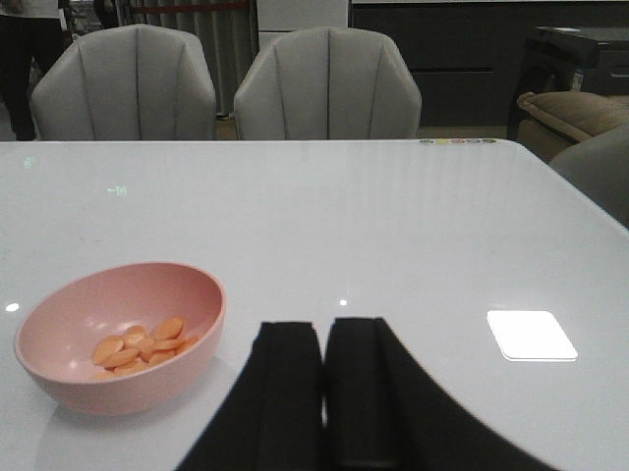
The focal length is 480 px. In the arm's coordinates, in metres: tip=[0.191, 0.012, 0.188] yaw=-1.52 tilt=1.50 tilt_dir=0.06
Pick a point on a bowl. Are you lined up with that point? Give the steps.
Bowl: at (57, 338)
Where the gripper would land if lowered straight down: below the picture
Error right in the picture ≈ -0.184 m
Error up in the picture ≈ 0.174 m
Picture right, in the arm's axes = (cos(yaw), sin(yaw)) = (cos(-1.52), sin(-1.52)) = (0.051, -0.999)
Picture up, in the arm's axes = (-sin(yaw), cos(yaw)) = (0.999, 0.051)
Move = error right × picture right + error up × picture up = -0.184 × (0.051, -0.999) + 0.174 × (0.999, 0.051) = (0.164, 0.193) m
Target = tip + move = (0.191, 0.012) + (0.164, 0.193) = (0.355, 0.205) m
Distance to move = √(0.164² + 0.193²) = 0.253 m
Lined up (within 0.02 m)? 0.253 ≥ 0.02, so no
